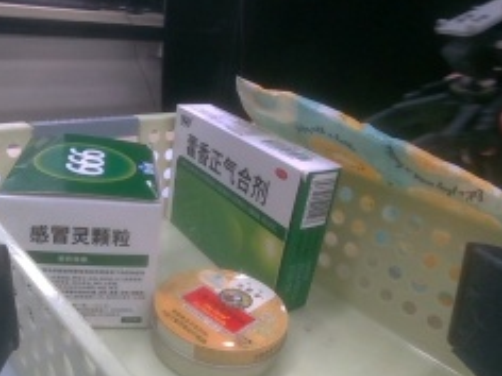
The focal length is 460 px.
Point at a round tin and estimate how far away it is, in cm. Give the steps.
Location: (220, 323)
Edges: (153, 321), (286, 334)
Size in pixels = sqrt((286 - 153)^2 + (334 - 321)^2) = 134 px
Physical size ≈ 6.6 cm
Depth = focal length * physical size / size in pixels = 460 * 6.6 / 134 = 22.7 cm
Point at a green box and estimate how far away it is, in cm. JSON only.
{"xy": [254, 183], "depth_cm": 27.0}
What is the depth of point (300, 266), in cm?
26.7
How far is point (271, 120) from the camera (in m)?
0.279
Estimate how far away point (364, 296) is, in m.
0.284
